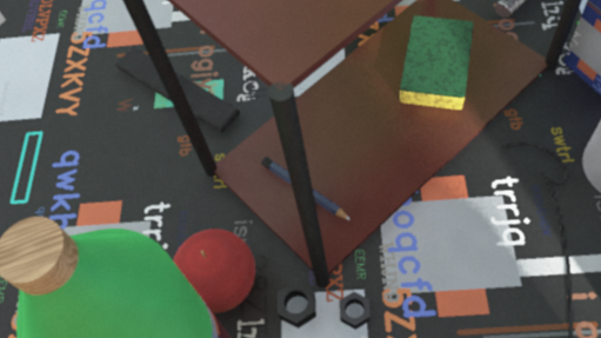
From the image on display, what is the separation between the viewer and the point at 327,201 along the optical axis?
59.6cm

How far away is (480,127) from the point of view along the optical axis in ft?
2.063

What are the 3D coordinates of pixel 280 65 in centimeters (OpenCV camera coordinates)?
(-1.0, -5.5, 33.1)

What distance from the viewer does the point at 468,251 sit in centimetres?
57.5

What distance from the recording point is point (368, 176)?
0.616m

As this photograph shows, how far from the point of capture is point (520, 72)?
0.656 metres

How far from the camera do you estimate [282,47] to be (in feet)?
1.105

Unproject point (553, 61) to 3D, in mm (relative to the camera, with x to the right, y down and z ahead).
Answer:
(261, -111, 648)

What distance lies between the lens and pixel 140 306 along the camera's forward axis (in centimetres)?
31.4

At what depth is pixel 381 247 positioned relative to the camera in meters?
0.586
